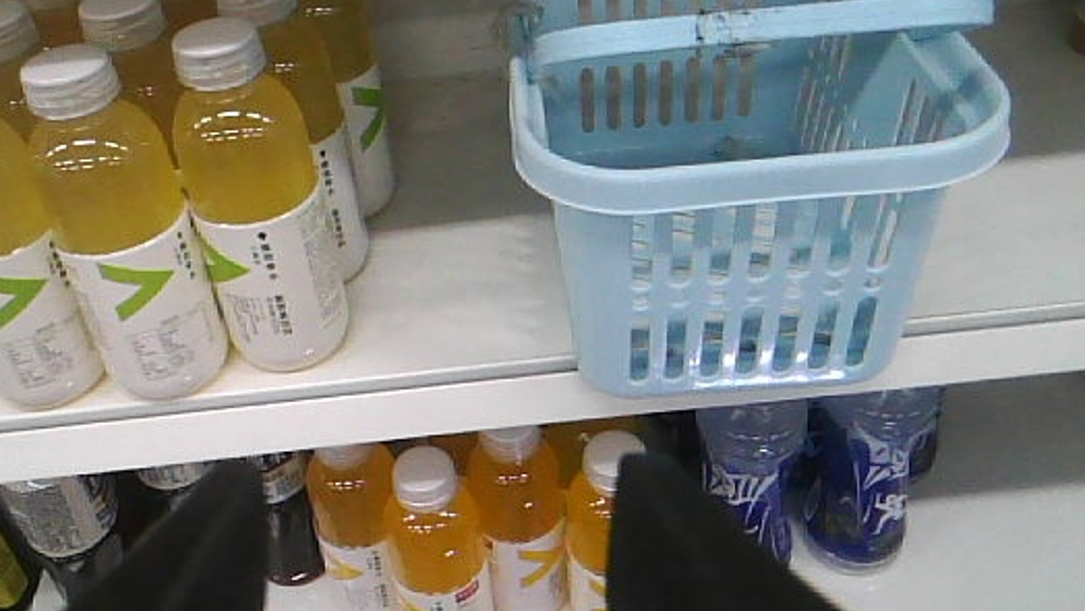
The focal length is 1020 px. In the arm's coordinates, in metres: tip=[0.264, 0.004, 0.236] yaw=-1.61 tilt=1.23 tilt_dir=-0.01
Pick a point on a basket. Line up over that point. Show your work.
Basket: pixel (756, 170)
Spot straight below the gripper: below the image
Error right in the image ≈ 0.114 m
Error up in the image ≈ 0.250 m
Image right, in the arm's axes = (cos(yaw), sin(yaw)) = (cos(-1.61), sin(-1.61)) = (-0.039, -0.999)
Image up, in the arm's axes = (-sin(yaw), cos(yaw)) = (0.999, -0.039)
Move = error right × image right + error up × image up = 0.114 × (-0.039, -0.999) + 0.250 × (0.999, -0.039) = (0.245, -0.124) m
New position = tip + move = (0.264, 0.004) + (0.245, -0.124) = (0.509, -0.120) m
Distance to move = √(0.245² + (-0.124)²) = 0.275 m
Lined up before the move (within 0.02 m)? 0.275 ≥ 0.02, so no
